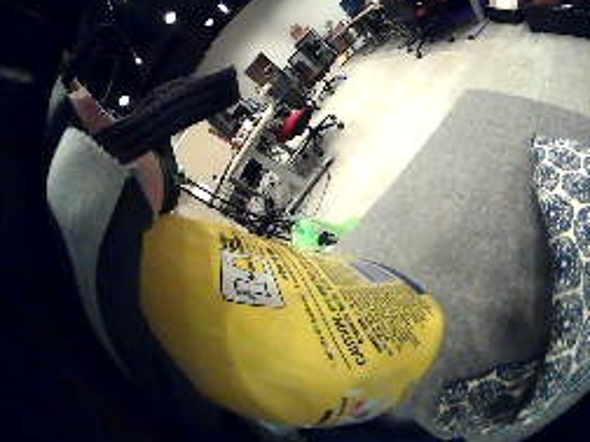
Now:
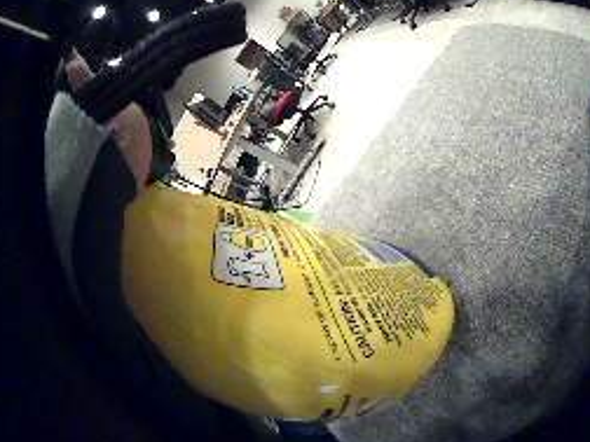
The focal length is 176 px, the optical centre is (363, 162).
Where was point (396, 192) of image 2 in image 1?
[425, 195]
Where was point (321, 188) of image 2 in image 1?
[328, 205]
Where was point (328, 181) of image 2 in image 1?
[335, 199]
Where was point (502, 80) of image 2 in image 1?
[484, 134]
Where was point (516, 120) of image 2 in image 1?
[488, 158]
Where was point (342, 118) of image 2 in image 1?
[350, 138]
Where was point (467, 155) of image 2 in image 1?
[463, 175]
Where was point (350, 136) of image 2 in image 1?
[357, 156]
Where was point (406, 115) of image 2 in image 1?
[428, 151]
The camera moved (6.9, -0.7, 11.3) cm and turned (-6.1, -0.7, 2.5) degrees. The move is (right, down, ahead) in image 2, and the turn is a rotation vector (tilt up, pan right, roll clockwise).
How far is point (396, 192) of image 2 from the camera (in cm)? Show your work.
Match in image 1: (425, 195)
Lens distortion: small
With the camera's turn undone = (425, 195) rotated by (6.1, 0.7, -2.5) degrees = (428, 173)
Disparity in x = 428 − 396 = 32 px
Pixels from centre = 428 − 363 = 65 px
Depth = (focal length × move right − pixels from centre × move ahead) ÷ disparity = (176 × 6.9 − 65 × 11.3) ÷ 32 = (1214.4 − 734.5) ÷ 32 = 479.9 ÷ 32 = 15.0 cm
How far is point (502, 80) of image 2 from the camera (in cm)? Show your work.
Match in image 1: (484, 134)
Lens distortion: too large to triangulate
Depth ≈ 11.3 cm
